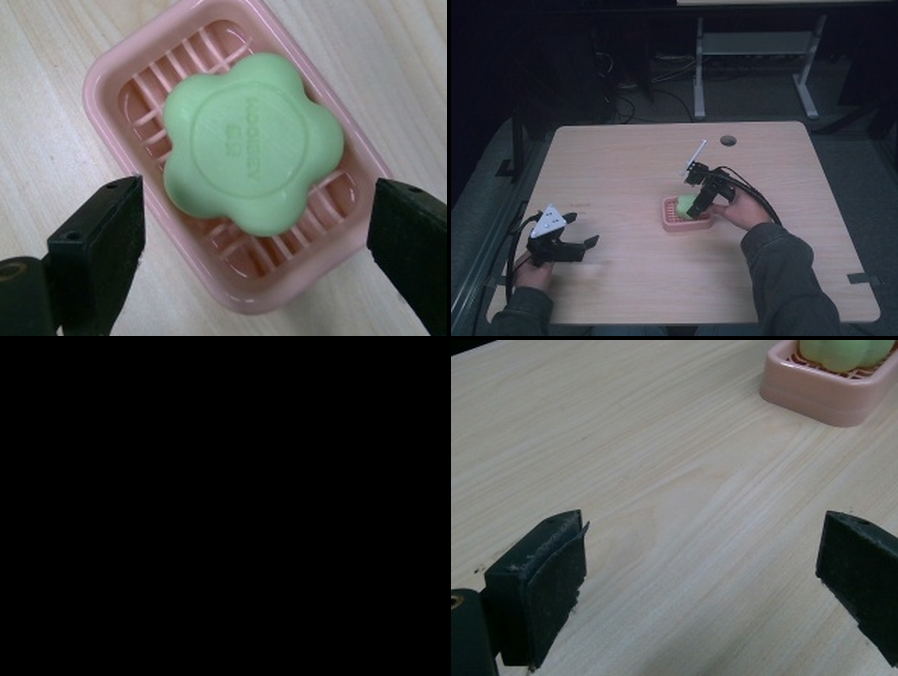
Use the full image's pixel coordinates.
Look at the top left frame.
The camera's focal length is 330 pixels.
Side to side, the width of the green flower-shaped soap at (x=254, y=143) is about 59 mm.
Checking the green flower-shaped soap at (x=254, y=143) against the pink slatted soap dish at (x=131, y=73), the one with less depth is the green flower-shaped soap.
